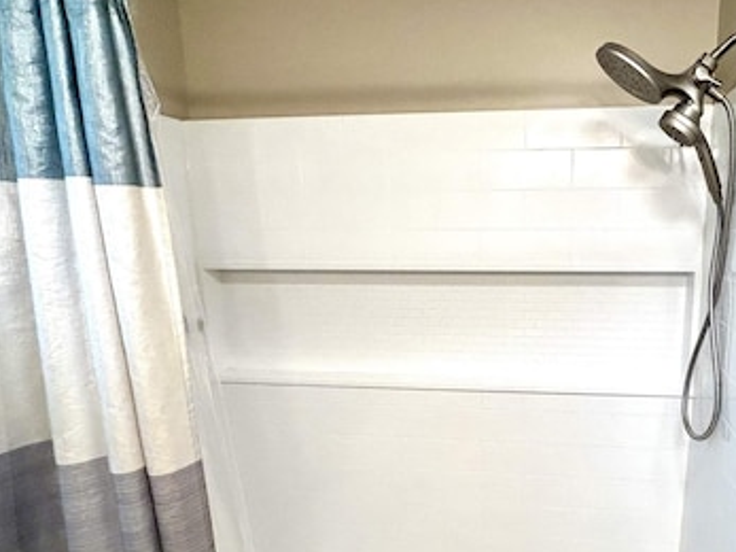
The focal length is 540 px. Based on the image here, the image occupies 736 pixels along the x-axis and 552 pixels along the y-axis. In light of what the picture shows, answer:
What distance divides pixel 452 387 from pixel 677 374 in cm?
63

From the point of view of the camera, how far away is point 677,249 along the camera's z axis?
1.25 metres

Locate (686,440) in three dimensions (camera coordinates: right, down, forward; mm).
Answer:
(874, 451, 1289)

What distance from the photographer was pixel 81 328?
972 mm

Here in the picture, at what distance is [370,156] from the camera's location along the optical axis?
1.52 meters

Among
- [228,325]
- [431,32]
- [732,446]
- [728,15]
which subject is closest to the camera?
[732,446]

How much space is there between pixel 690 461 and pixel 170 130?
1.65 meters

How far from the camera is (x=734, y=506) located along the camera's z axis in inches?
35.1

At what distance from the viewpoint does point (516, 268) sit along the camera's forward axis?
1397mm

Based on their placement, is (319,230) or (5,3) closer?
(5,3)

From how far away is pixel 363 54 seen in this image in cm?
157

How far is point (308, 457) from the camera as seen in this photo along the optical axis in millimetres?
1697

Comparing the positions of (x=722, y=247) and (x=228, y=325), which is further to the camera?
(x=228, y=325)

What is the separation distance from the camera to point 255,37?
1687 mm

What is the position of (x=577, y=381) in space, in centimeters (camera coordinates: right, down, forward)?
(59, 30, 140)

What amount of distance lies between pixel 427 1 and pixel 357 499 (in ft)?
4.70

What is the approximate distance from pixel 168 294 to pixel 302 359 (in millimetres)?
837

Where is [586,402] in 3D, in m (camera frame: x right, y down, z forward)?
(0.61, 0.35, 1.38)

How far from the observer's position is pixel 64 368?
0.96 metres

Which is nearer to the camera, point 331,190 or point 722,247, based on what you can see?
point 722,247

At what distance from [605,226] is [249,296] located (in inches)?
41.9

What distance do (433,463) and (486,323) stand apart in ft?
1.48

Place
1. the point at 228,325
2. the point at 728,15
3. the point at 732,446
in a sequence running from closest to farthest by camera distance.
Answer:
1. the point at 732,446
2. the point at 728,15
3. the point at 228,325
